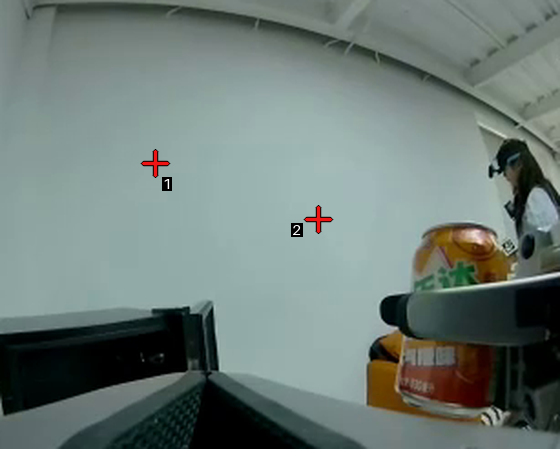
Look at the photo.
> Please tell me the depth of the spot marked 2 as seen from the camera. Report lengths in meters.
1.57 meters.
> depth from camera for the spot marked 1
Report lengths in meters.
1.20 meters.
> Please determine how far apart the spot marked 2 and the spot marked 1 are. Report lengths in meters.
0.92 meters.
